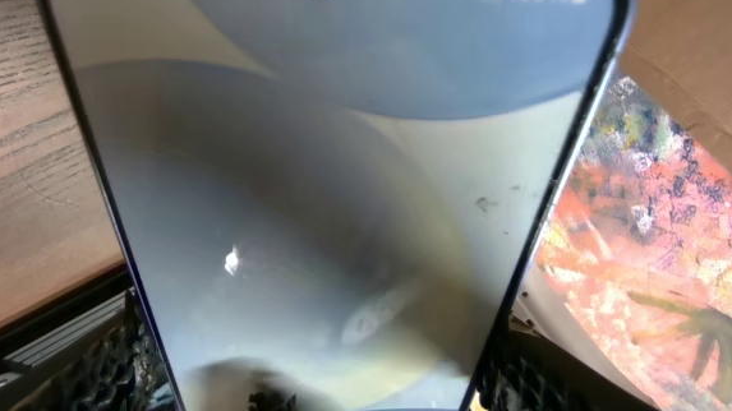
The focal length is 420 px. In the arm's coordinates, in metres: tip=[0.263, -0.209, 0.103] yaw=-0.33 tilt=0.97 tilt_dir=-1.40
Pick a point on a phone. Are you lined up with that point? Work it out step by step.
Phone: at (334, 98)
Going straight down, the gripper lands at: (321, 328)
Error right in the picture: about 0.021 m
Error up in the picture: about 0.046 m
Picture right, in the arm's axes = (cos(yaw), sin(yaw)) = (cos(-0.33), sin(-0.33)) = (0.946, -0.324)
Picture up, in the arm's axes = (-sin(yaw), cos(yaw)) = (0.324, 0.946)
Move = error right * picture right + error up * picture up = 0.021 * (0.946, -0.324) + 0.046 * (0.324, 0.946) = (0.035, 0.037) m
New position = tip + move = (0.263, -0.209) + (0.035, 0.037) = (0.298, -0.172) m
Distance to move = sqrt(0.035^2 + 0.037^2) = 0.051 m
Lined up (within 0.02 m)? 0.051 >= 0.02, so no
